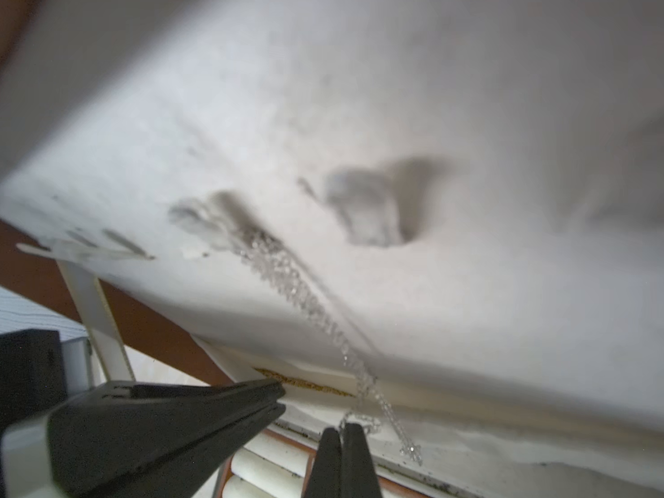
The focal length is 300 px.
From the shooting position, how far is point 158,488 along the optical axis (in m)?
0.087

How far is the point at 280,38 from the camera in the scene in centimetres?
3.5

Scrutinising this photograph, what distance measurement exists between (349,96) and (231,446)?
4.52 inches

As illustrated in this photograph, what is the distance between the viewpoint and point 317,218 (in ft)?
0.155

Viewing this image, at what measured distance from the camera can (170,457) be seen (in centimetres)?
9.2

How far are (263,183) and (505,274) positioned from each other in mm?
39

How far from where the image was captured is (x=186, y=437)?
0.092 metres

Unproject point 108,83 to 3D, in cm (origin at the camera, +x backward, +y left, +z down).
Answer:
(-4.2, 3.1, -2.1)

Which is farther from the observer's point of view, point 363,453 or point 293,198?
point 363,453

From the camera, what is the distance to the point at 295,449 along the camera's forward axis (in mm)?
158

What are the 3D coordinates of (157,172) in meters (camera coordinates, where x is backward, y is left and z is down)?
(-0.049, 0.028, -0.011)

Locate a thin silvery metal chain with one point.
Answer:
(306,299)

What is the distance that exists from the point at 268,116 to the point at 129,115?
2.1 centimetres

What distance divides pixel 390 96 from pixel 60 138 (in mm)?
53

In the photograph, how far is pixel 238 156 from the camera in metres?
0.043

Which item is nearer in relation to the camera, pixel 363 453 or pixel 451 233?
pixel 451 233

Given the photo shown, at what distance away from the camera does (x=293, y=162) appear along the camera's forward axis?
4.2 cm
